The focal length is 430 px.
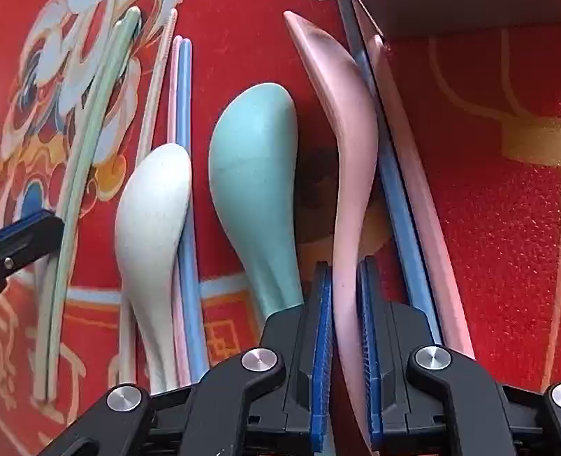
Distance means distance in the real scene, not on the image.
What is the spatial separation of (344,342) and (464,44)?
9.8 centimetres

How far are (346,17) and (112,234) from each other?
14.1cm

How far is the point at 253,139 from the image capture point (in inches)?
5.34

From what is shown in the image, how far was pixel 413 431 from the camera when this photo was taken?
0.217 ft

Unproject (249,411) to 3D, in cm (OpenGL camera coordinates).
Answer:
(-0.7, -3.3, -7.4)

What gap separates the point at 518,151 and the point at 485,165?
1.1cm

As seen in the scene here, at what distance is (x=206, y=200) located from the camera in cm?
16.6

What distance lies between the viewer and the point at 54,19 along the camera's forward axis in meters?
0.284

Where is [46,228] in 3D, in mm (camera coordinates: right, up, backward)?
(-124, -4, -204)

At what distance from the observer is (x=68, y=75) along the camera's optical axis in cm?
24.8

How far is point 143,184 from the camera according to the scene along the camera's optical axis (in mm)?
161

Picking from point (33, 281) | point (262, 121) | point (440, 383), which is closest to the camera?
point (440, 383)

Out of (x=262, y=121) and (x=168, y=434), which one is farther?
(x=262, y=121)

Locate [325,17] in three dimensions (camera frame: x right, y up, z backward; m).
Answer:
(0.016, 0.079, -0.148)

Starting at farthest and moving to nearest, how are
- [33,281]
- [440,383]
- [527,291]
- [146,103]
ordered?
[33,281] > [146,103] > [527,291] > [440,383]

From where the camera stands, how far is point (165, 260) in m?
0.155

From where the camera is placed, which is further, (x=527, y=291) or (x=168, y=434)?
(x=527, y=291)

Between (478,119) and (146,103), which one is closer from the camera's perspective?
(478,119)

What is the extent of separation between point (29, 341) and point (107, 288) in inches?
3.87

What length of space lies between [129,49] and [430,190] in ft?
0.591

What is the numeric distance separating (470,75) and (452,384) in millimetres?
94

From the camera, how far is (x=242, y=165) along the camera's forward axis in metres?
0.135

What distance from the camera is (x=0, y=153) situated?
295mm
